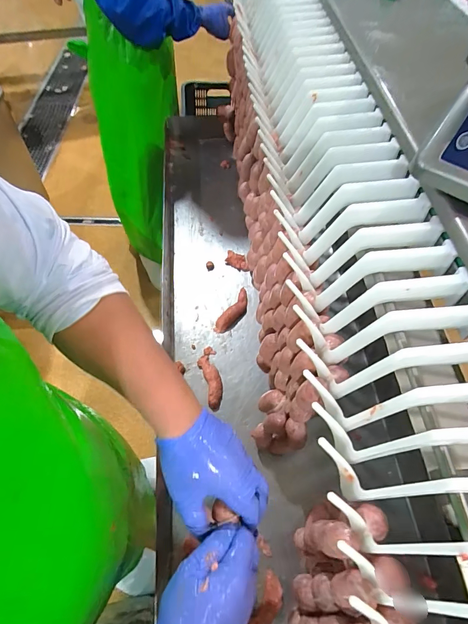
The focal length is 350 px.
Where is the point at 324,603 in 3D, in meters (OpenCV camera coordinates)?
(0.092, 0.297, 0.358)

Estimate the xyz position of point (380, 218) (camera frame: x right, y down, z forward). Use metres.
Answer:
(0.183, -0.117, 0.441)

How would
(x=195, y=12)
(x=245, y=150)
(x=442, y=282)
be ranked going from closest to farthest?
1. (x=442, y=282)
2. (x=245, y=150)
3. (x=195, y=12)

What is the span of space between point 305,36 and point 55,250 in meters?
0.672

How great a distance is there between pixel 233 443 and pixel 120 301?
196mm

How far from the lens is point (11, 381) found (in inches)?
9.13

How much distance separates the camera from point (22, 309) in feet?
1.142

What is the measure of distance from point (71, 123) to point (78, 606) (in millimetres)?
2585

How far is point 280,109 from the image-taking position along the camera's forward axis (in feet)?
2.079

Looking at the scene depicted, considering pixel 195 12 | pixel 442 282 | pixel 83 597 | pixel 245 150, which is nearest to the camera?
pixel 83 597

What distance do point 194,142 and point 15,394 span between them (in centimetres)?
104.1

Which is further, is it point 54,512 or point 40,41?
point 40,41

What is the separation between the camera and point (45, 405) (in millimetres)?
262

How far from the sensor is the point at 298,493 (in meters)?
0.604

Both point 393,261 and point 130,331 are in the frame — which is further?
point 393,261

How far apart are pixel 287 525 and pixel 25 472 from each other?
1.624ft

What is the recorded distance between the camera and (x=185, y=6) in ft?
2.830

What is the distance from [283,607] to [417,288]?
503 millimetres

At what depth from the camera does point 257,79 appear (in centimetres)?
73.4

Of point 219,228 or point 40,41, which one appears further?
point 40,41

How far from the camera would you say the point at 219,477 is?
1.179 feet

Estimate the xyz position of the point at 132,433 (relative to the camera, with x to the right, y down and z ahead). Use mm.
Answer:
(-356, 428, 1241)

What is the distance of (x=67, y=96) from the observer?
228.2 cm
